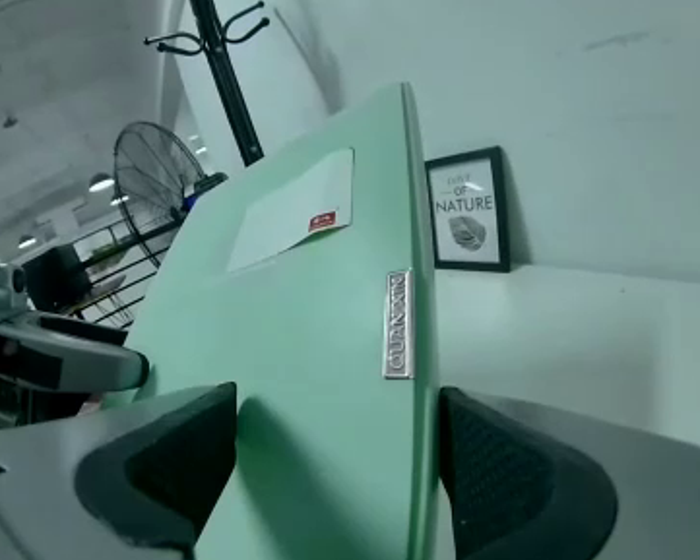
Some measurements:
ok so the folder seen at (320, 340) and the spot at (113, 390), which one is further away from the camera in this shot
the spot at (113, 390)
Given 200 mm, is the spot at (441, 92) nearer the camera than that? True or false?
false
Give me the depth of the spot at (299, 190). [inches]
5.3 in
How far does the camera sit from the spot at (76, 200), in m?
2.858 m
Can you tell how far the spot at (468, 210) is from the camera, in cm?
47.6 cm
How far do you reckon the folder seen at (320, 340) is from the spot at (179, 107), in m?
3.460 m
